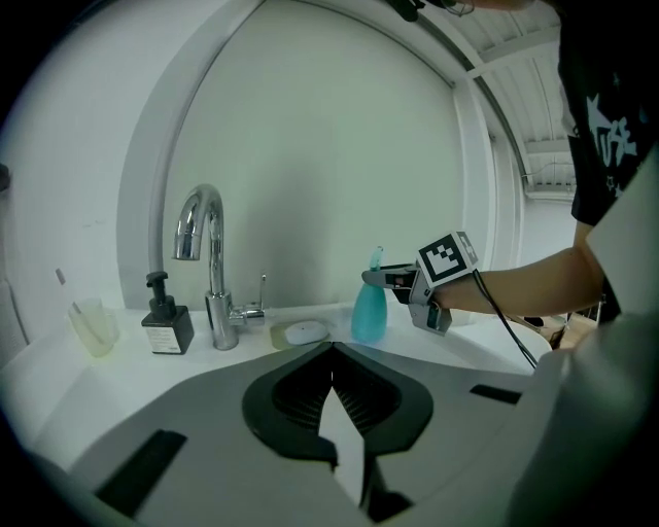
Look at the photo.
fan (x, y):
Not visible
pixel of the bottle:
(369, 310)
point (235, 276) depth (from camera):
40.2cm
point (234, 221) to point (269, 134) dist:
28.7cm
